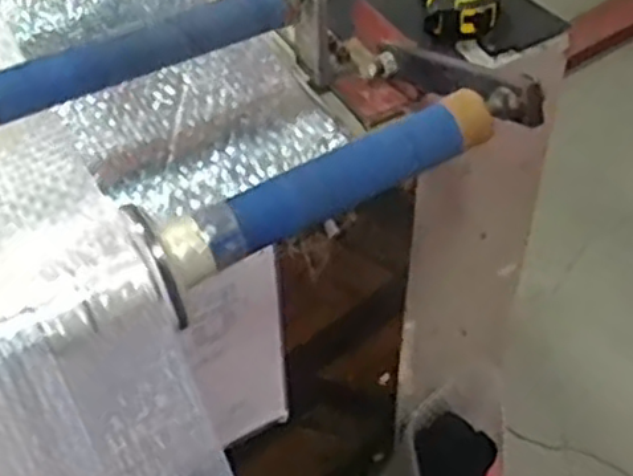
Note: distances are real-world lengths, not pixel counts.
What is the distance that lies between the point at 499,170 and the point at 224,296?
306mm

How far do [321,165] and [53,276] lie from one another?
17.7 cm

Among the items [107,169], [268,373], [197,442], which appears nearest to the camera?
[197,442]

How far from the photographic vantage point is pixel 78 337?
452 mm

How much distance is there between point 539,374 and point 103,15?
2.962 feet

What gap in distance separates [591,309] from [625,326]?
0.206 feet

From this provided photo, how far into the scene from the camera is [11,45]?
64.1 centimetres

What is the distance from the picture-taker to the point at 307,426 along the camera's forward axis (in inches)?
36.97

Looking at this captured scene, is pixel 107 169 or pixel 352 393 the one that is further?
pixel 352 393

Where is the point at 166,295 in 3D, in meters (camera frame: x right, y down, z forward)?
(-0.081, 0.030, 0.459)

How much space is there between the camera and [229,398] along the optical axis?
2.634ft

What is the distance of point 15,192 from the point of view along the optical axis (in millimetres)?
596

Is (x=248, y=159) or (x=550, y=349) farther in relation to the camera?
(x=550, y=349)

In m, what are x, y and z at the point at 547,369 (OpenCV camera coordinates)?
(0.364, 0.205, 1.368)

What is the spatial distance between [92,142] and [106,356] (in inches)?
9.59

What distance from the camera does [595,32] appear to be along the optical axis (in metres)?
2.077

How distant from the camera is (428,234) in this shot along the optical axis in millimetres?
856

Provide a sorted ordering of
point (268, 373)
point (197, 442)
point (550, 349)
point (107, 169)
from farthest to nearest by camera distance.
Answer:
point (550, 349) → point (268, 373) → point (107, 169) → point (197, 442)

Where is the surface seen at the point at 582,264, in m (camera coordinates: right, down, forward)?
(0.462, 0.045, 1.498)

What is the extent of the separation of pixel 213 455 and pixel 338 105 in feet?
1.083

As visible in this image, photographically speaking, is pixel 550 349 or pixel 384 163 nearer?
pixel 384 163

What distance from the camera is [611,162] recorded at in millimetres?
1837

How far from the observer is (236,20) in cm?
61.2
